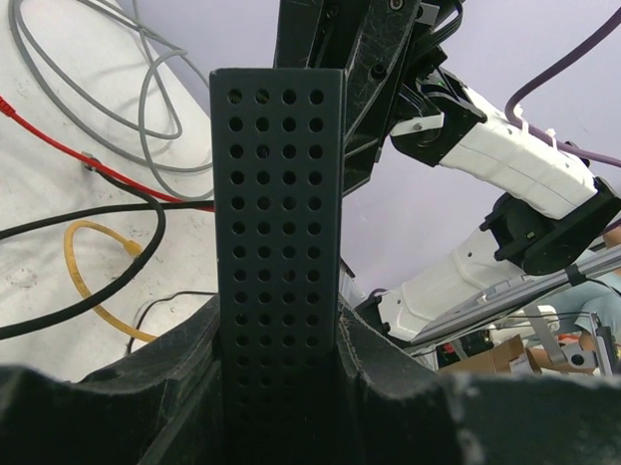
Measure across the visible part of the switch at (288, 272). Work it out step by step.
Real span ~ 2.5 cm
Opposite edges: (218, 272), (338, 272)
Apparent span = 338 - 218 = 120 px
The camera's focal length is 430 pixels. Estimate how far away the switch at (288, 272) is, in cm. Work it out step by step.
Depth = focal length * real span / apparent span = 430 * 2.5 / 120 = 9.0 cm
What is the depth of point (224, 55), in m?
0.785
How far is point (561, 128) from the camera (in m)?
0.803
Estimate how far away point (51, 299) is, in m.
0.385
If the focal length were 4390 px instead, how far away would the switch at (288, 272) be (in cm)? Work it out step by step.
Depth = focal length * real span / apparent span = 4390 * 2.5 / 120 = 91.5 cm
